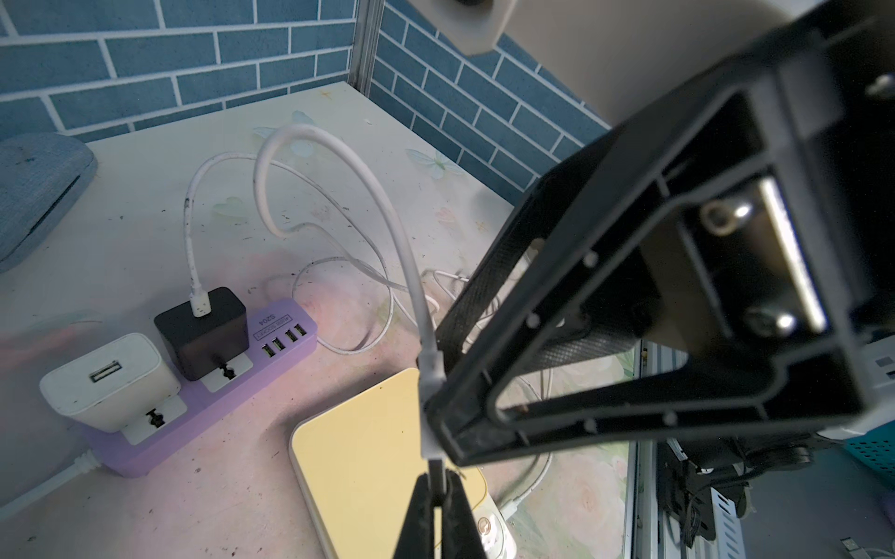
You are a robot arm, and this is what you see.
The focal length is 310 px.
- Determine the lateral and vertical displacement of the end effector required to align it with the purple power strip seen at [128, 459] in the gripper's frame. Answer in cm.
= 19.5 left; 8.5 down
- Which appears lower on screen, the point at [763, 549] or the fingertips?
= the point at [763, 549]
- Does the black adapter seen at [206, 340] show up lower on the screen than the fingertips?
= no
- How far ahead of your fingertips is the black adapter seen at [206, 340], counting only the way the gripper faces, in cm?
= 11.4
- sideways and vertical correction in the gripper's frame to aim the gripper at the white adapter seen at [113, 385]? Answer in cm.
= 17.7 left; 2.8 down
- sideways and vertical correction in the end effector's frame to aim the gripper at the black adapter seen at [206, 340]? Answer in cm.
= 15.5 left; 3.0 down
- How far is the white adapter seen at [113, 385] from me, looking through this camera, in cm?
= 17.1
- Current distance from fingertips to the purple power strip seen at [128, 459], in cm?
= 22.4
